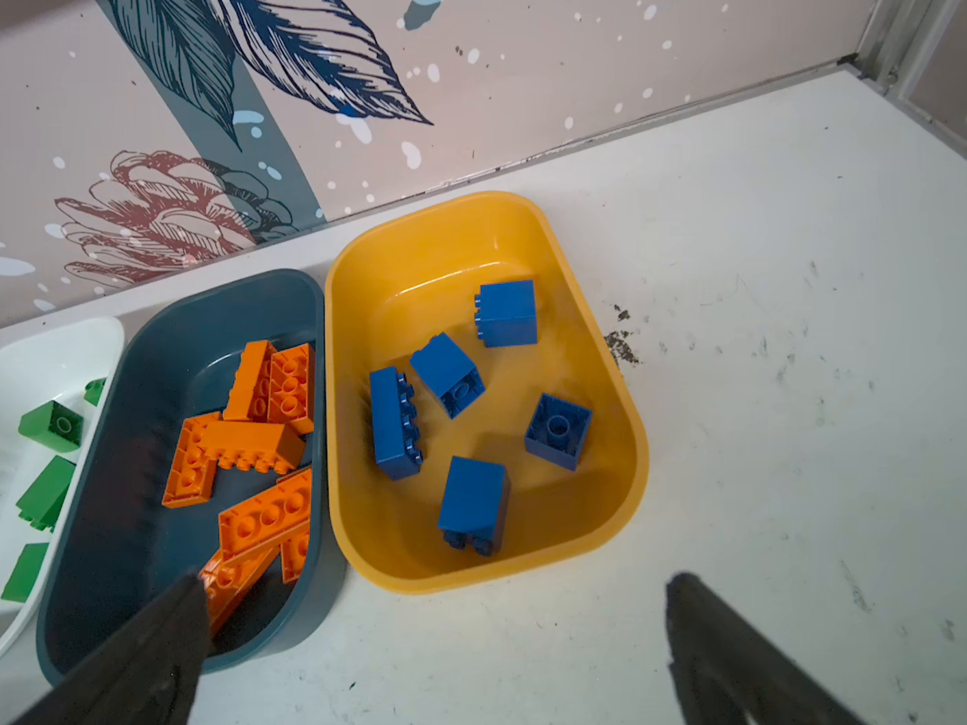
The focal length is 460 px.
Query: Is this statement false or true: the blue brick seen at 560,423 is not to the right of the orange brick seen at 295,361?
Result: false
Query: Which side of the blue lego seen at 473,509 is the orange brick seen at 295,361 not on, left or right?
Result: right
